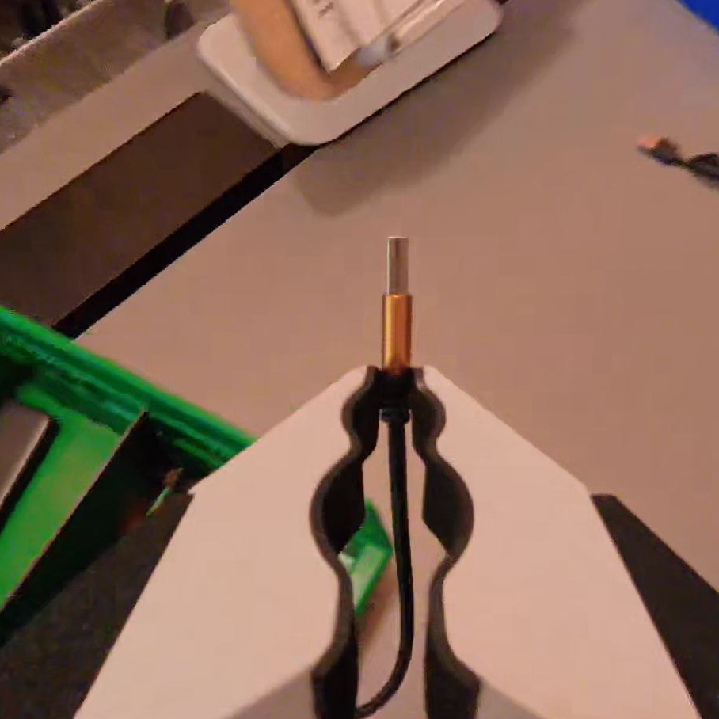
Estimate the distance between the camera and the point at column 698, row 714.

about 60 millimetres

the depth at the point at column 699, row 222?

about 486 millimetres

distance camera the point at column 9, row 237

about 506 millimetres

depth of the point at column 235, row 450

about 330 millimetres

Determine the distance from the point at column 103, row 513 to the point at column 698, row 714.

about 340 millimetres

